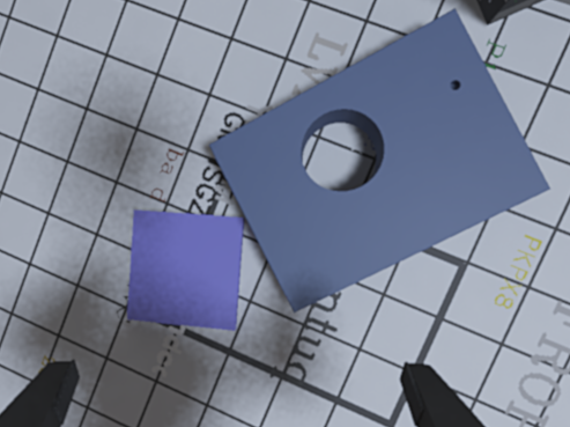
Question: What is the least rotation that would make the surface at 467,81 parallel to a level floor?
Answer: 0 degrees

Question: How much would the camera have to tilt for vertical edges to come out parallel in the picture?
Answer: 86 degrees

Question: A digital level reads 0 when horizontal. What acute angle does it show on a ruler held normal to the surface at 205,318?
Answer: 90 degrees

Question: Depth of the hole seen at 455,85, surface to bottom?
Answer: 0.2 in

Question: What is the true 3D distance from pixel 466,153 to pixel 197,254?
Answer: 5.5 in

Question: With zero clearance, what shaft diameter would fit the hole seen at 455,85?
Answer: 0.2 in

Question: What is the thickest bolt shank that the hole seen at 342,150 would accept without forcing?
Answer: 1.5 in

